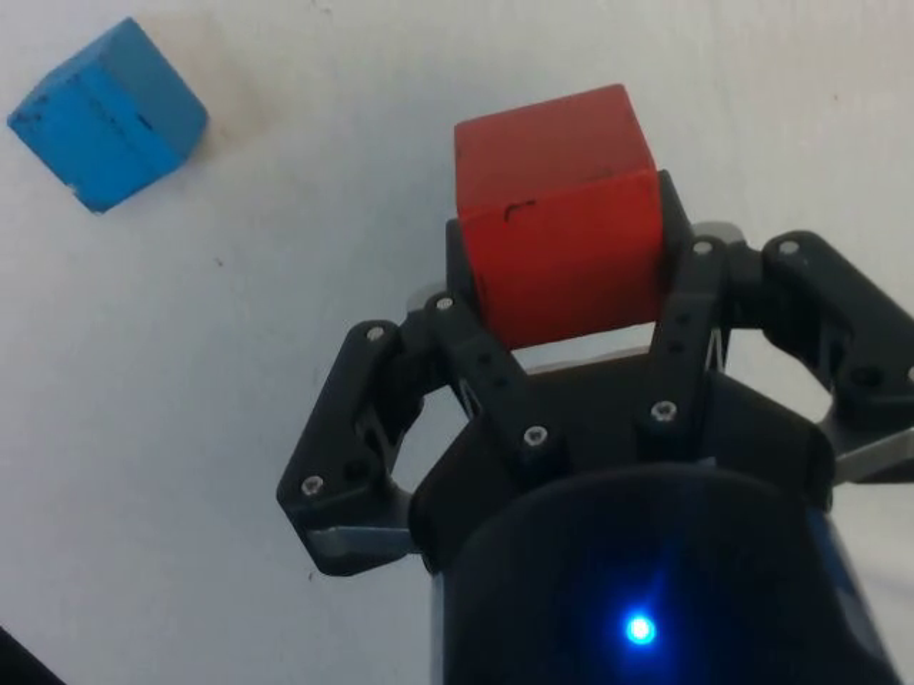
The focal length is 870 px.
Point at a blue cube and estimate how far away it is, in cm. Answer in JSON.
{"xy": [107, 114], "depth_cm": 33.7}
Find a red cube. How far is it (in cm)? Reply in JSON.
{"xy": [559, 207], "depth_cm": 18.8}
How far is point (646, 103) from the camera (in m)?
0.397
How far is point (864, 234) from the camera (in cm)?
44.9
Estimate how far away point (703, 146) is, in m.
0.412
